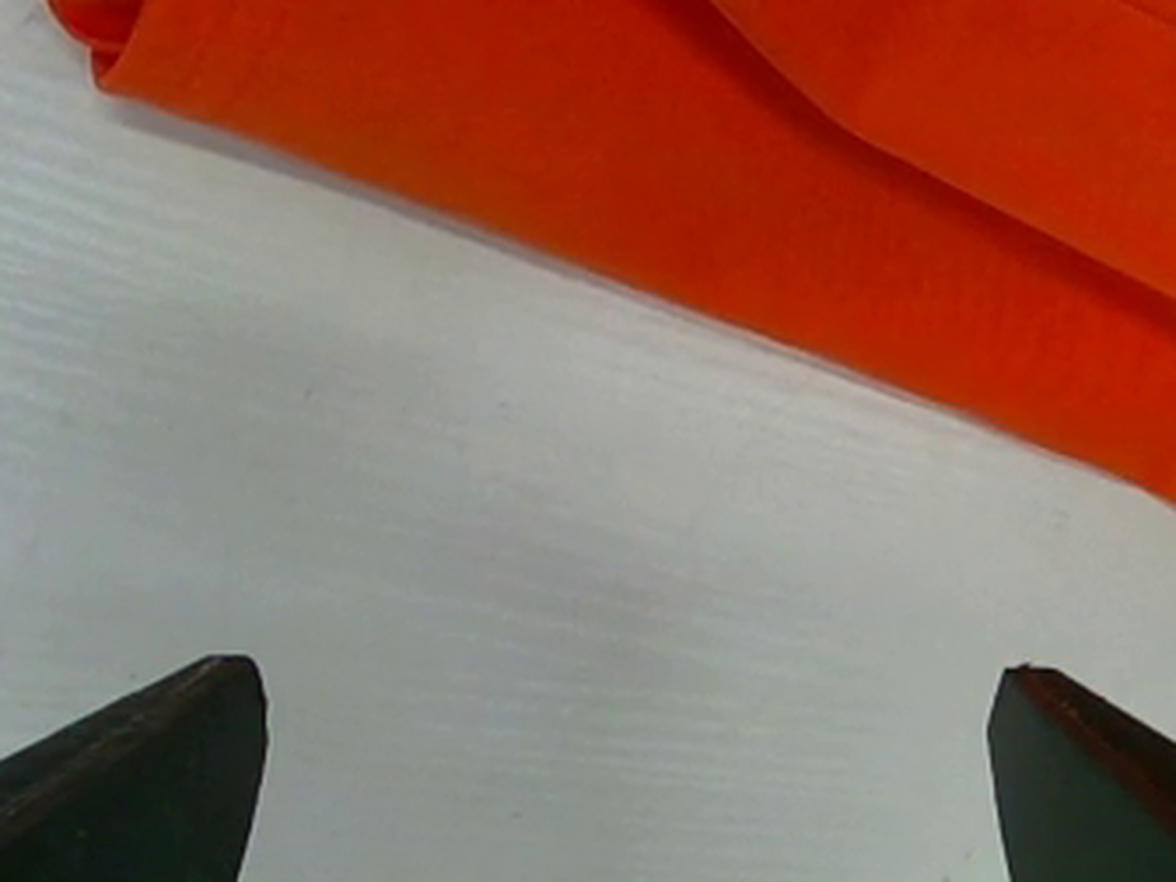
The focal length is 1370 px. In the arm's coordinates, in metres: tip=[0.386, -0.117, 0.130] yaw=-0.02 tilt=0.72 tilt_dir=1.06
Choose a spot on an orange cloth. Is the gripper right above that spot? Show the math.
Orange cloth: at (1002, 40)
Where the gripper would land: (414, 483)
Offset right in the image ≈ 0.093 m
Offset up in the image ≈ 0.076 m
Image right, in the arm's axes = (cos(yaw), sin(yaw)) = (cos(-0.02), sin(-0.02)) = (1.000, -0.020)
Image up, in the arm's axes = (-sin(yaw), cos(yaw)) = (0.020, 1.000)
Move = offset right × image right + offset up × image up = 0.093 × (1.000, -0.020) + 0.076 × (0.020, 1.000) = (0.095, 0.074) m
Goal = tip + move = (0.386, -0.117) + (0.095, 0.074) = (0.481, -0.043) m
Length of the move = √(0.095² + 0.074²) = 0.120 m
Lined up (within 0.02 m)? 0.120 ≥ 0.02, so no
